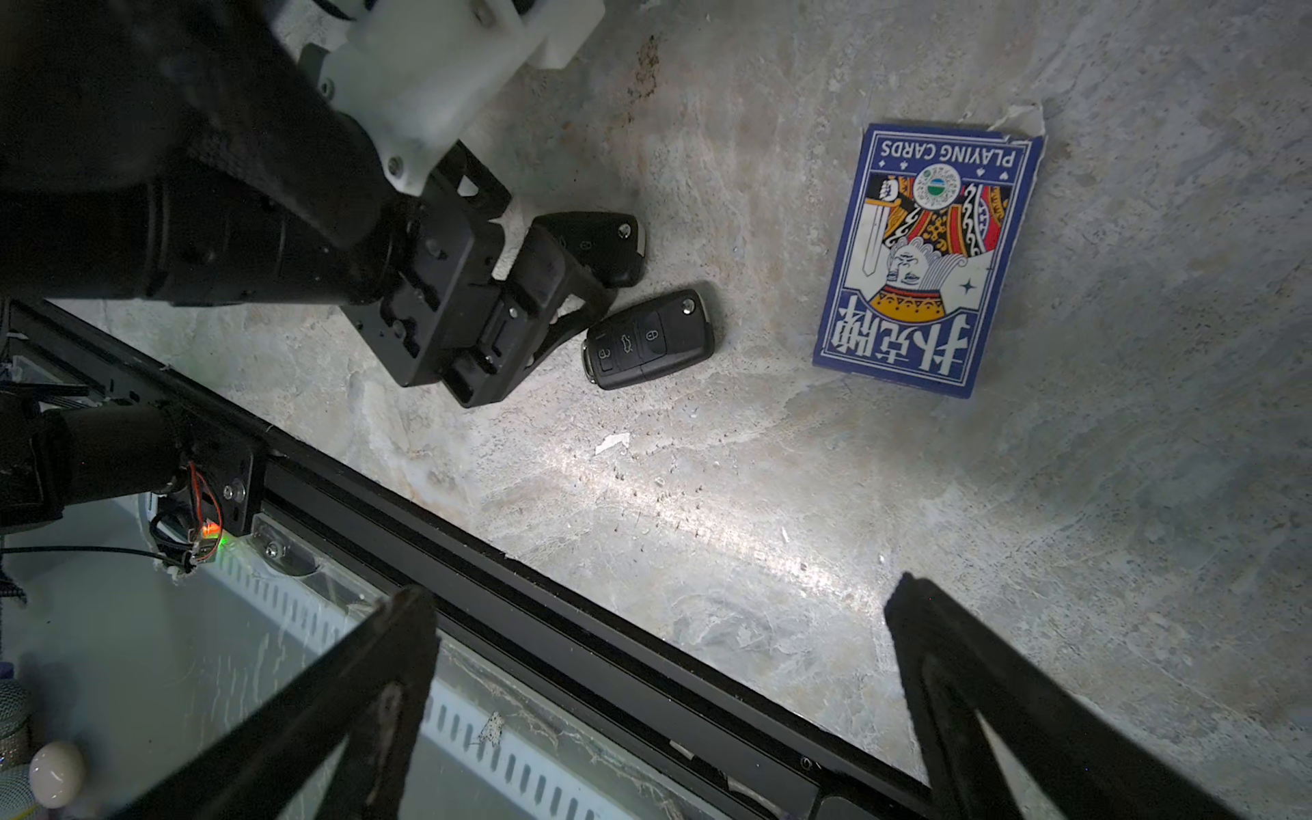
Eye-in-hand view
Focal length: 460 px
The true length of the black car key at (658, 337), not its pixel size, is 6.7 cm.
For the black car key at (658, 337), the width is 3.6 cm.
